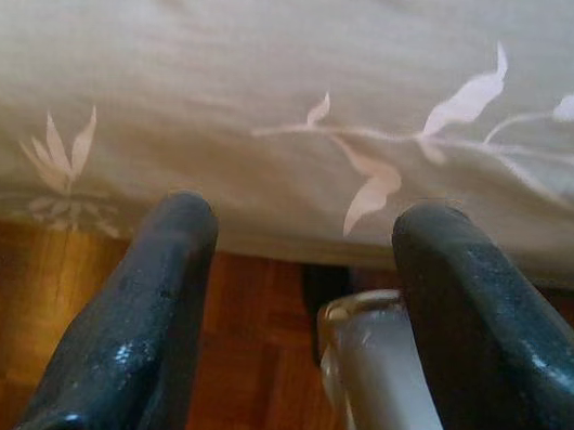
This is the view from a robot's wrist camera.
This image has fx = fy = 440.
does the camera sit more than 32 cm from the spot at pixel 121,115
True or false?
False
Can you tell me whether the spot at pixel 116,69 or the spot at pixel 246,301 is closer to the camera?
spot at pixel 116,69
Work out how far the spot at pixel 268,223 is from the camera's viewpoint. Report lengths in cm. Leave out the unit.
28.0
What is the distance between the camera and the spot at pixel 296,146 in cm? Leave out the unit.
25.3
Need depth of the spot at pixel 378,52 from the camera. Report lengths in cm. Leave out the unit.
24.7
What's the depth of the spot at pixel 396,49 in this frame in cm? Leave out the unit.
24.6
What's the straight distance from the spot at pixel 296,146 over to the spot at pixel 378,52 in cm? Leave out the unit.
7.1
